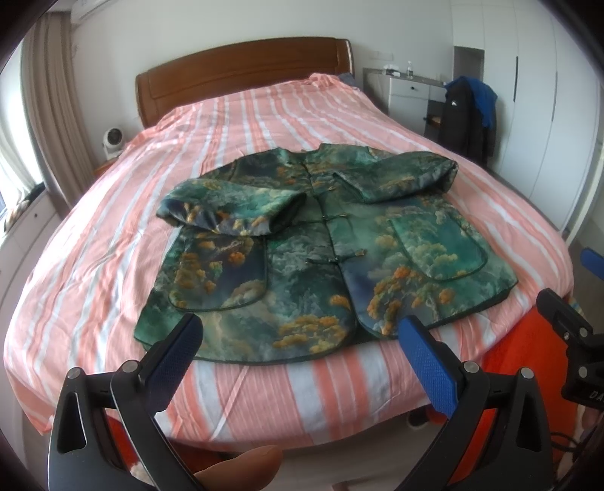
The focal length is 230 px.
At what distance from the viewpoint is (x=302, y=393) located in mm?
218

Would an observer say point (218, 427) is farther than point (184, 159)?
No

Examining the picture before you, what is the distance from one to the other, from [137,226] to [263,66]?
176.0 cm

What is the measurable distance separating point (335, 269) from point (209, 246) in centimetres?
20.3

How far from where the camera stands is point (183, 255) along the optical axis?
1.113 feet

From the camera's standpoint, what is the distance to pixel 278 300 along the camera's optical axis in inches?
11.04

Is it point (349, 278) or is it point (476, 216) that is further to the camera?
point (476, 216)

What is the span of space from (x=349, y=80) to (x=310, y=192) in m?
1.78

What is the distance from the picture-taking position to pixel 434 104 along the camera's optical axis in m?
1.58

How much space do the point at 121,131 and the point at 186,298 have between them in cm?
230.5

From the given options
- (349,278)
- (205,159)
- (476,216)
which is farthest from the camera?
(205,159)

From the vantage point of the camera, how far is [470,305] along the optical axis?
245 millimetres

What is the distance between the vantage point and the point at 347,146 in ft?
2.05

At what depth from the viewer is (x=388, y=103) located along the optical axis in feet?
5.13

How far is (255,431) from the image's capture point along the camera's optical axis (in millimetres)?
200

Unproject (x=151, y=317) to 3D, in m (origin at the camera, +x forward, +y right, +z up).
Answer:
(0.254, -0.198, -0.087)

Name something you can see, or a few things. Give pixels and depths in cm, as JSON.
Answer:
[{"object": "green padded jacket", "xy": [313, 257], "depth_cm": 33.1}, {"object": "striped bed", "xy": [241, 125], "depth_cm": 110.7}, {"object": "wooden headboard", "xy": [241, 72], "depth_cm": 144.4}]

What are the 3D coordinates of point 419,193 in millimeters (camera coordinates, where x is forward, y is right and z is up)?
(436, 251, 122)
